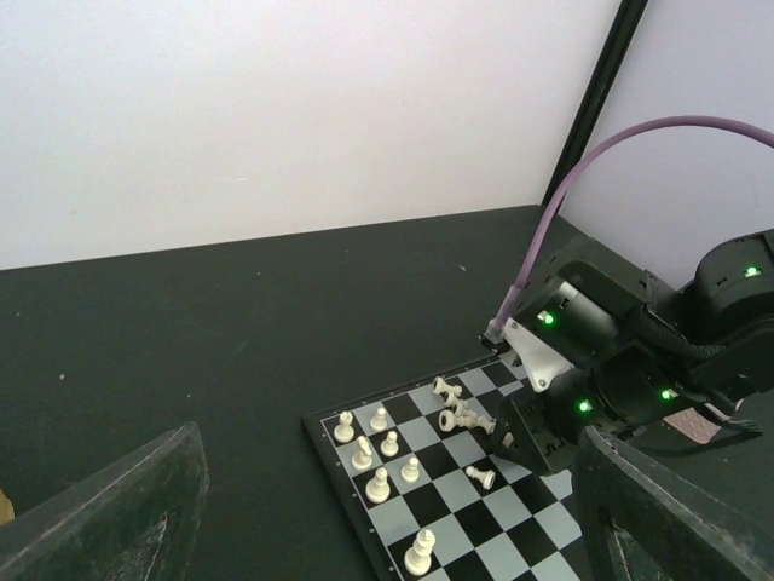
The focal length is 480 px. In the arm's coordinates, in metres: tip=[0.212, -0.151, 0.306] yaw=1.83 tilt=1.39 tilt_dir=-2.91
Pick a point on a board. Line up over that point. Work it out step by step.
Board: at (512, 531)
Spot straight below the gripper: below the picture
Offset right in the picture ≈ 0.147 m
Offset up in the picture ≈ 0.140 m
Picture right, in the arm's axes = (cos(yaw), sin(yaw)) = (cos(1.83), sin(1.83)) = (-0.256, 0.967)
Picture up, in the arm's axes = (-sin(yaw), cos(yaw)) = (-0.967, -0.256)
Move = offset right × picture right + offset up × picture up = 0.147 × (-0.256, 0.967) + 0.140 × (-0.967, -0.256) = (-0.173, 0.106) m
New position = tip + move = (0.212, -0.151) + (-0.173, 0.106) = (0.039, -0.045) m
Length of the move = √((-0.173)² + 0.106²) = 0.203 m
Lined up to begin with (within 0.02 m)? 0.203 ≥ 0.02, so no
